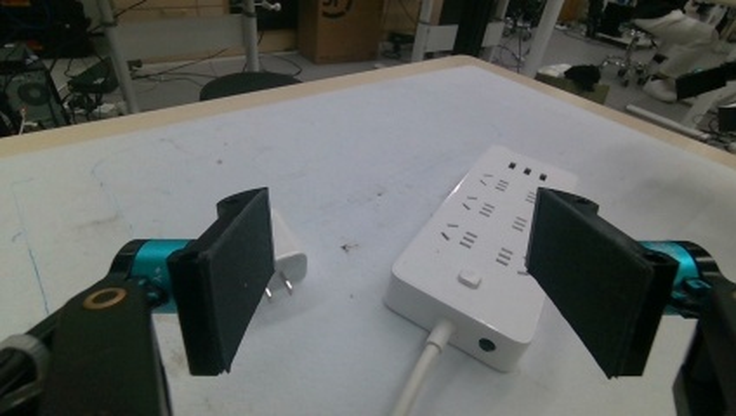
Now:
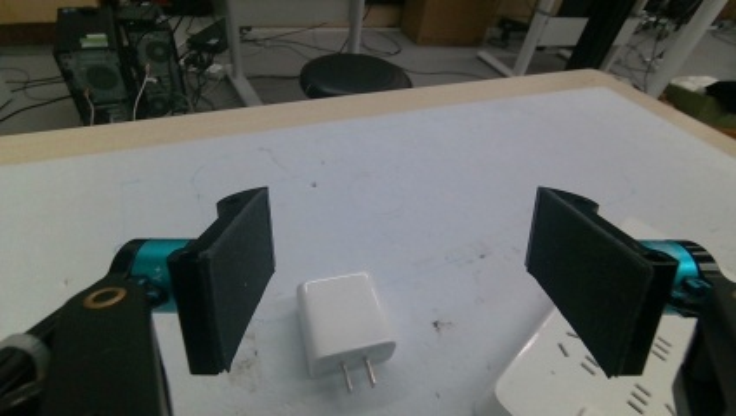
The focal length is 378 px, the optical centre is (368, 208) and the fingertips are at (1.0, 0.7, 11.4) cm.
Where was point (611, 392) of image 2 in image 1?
[483, 254]
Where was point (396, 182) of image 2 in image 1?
[297, 151]
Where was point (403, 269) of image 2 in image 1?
[311, 213]
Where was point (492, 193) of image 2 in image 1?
[383, 149]
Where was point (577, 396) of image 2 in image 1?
[457, 262]
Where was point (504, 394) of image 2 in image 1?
[399, 271]
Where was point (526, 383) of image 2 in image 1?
[417, 261]
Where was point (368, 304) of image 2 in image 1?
[278, 231]
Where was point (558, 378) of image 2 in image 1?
[442, 254]
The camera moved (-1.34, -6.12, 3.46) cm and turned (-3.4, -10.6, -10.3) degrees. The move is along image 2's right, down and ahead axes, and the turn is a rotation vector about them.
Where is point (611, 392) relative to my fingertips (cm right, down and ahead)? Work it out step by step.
Match in image 1: (483, 254)
Lens distortion: small
With the camera's turn undone = (483, 254) rotated by (3.4, 10.6, 10.3) degrees = (554, 262)
Parallax in y = 262 − 392 = -130 px
Pixels from centre = 262 − 208 = 54 px
Depth = (focal length × move down − pixels from centre × move ahead) / parallax = (378 × (-6.12) − 54 × 3.46) / (-130) = (-2313.36 − 186.84) / (-130) = -2500.2 / (-130) = 19.2 cm
Right of the camera ≈ 12.5 cm
Down from the camera ≈ 9.5 cm
Offset = (right, down, depth) − fingertips = (12.5, 9.5, 19.2) − (1.0, 0.7, 11.4) = (11.5, 8.8, 7.8) cm
Would closing now pinch that exact spot? no
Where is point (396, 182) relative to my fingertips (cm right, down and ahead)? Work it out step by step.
Match in image 1: (297, 151)
Lens distortion: small
With the camera's turn undone = (297, 151) rotated by (3.4, 10.6, 10.3) degrees = (380, 123)
Parallax in y = 123 − 182 = -59 px
Pixels from centre = 123 − 208 = -85 px
Depth = (focal length × move down − pixels from centre × move ahead) / parallax = (378 × (-6.12) − (-85) × 3.46) / (-59) = (-2313.36 − (-294.1)) / (-59) = -2019.26 / (-59) = 34.2 cm
Right of the camera = (x − centre x) × depth / focal length = (396 − 368) × 34.2 / 378 = 2.5 cm
Down from the camera = (y − centre y) × depth / focal length = (182 − 208) × 34.2 / 378 = -2.4 cm
Offset = (right, down, depth) − fingertips = (2.5, -2.4, 34.2) − (1.0, 0.7, 11.4) = (1.5, -3.1, 22.8) cm
Would closing now pinch that exact spot? no
